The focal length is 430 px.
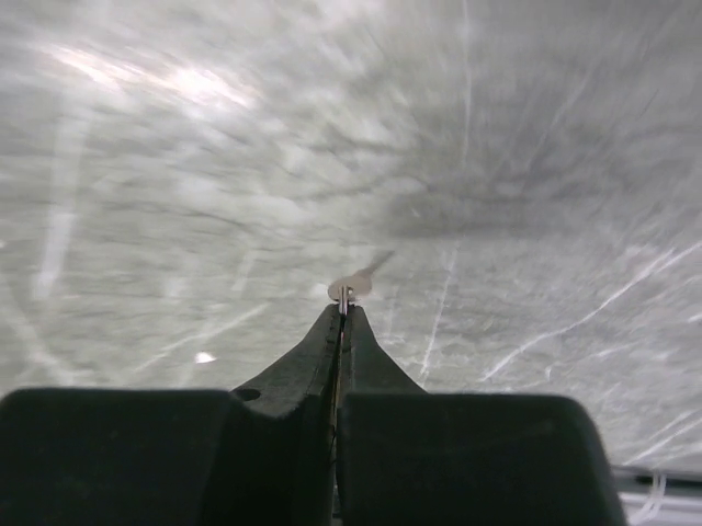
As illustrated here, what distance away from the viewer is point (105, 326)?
21.3 centimetres

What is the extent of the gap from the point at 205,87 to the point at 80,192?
70 mm

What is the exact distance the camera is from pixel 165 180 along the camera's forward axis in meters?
0.163

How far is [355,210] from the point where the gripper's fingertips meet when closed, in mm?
44

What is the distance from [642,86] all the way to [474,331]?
0.405ft

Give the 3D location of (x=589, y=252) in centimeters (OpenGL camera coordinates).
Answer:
(9.8, 0.4, -18.3)

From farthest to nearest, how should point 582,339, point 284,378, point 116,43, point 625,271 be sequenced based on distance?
point 582,339, point 625,271, point 116,43, point 284,378

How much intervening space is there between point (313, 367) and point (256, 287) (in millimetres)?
113

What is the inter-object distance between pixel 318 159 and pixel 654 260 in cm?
15.0

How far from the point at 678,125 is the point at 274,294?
17.0cm

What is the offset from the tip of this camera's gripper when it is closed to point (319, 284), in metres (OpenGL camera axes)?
(-0.012, 0.008, -0.046)

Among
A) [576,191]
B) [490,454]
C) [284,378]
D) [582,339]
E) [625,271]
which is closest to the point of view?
[490,454]

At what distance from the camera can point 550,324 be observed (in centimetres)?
21.0

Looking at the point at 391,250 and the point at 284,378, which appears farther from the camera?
the point at 391,250

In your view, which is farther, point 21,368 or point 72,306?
point 21,368

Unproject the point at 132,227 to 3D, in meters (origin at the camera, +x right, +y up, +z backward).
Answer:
(-0.094, 0.014, -0.177)

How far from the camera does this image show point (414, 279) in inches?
7.59

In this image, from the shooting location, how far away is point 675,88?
5.55 inches

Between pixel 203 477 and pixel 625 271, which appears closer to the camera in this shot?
pixel 203 477

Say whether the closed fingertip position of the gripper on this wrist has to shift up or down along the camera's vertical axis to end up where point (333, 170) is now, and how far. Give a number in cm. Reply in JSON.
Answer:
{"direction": "up", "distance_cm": 5.2}

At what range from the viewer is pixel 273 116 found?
14.8 cm

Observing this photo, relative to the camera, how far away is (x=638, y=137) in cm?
15.2

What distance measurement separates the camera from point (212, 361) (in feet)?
0.752

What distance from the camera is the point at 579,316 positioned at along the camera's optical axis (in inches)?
8.12

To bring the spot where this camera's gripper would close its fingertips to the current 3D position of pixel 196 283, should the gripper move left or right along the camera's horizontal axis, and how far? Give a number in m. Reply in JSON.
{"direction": "left", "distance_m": 0.068}

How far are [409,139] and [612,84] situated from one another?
6.8cm

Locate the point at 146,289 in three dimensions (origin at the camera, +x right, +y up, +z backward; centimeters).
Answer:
(-9.8, -1.3, -19.8)
